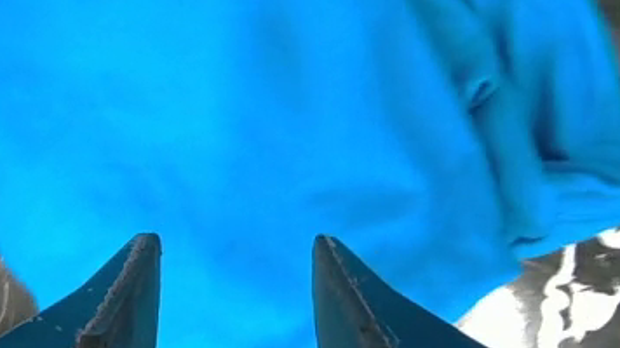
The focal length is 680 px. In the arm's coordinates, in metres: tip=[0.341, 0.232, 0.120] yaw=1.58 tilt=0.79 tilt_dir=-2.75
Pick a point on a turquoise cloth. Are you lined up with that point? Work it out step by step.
Turquoise cloth: at (260, 9)
Going straight down, the gripper lands at: (318, 191)
Error right in the picture: about -0.018 m
Error up in the picture: about 0.057 m
Picture right, in the arm's axes = (cos(yaw), sin(yaw)) = (cos(1.58), sin(1.58)) = (-0.009, 1.000)
Picture up, in the arm's axes = (-sin(yaw), cos(yaw)) = (-1.000, -0.009)
Move = error right * picture right + error up * picture up = -0.018 * (-0.009, 1.000) + 0.057 * (-1.000, -0.009) = (-0.057, -0.019) m
New position = tip + move = (0.341, 0.232) + (-0.057, -0.019) = (0.284, 0.213) m
Length of the move = sqrt((-0.057)^2 + (-0.019)^2) = 0.060 m
Lined up (within 0.02 m)? 0.060 >= 0.02, so no
